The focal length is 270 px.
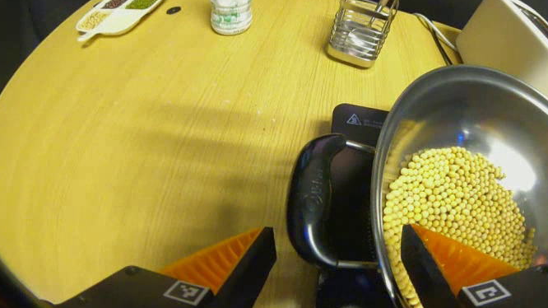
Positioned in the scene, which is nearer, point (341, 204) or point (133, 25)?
point (341, 204)

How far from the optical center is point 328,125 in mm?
291

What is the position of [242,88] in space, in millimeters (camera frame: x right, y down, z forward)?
(-42, -90, 317)

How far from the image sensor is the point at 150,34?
367mm

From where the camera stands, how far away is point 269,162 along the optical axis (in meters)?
0.27

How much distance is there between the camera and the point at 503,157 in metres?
0.20

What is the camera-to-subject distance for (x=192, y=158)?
0.27 meters

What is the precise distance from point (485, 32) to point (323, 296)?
1.529 feet

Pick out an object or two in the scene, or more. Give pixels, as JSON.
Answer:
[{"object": "small divided dish", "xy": [122, 11]}, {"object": "wire caddy", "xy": [365, 28]}]

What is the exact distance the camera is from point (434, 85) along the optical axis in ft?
0.57

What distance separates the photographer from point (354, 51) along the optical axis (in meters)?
0.33

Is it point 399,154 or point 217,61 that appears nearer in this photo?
point 399,154

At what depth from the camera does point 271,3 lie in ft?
1.42

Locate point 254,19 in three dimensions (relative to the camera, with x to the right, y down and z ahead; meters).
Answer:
(-0.045, -0.257, 0.398)

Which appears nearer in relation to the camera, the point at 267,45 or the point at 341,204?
the point at 341,204

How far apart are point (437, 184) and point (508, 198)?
9.6 centimetres

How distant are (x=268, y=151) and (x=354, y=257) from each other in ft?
0.50

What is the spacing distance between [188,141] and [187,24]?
0.849 feet
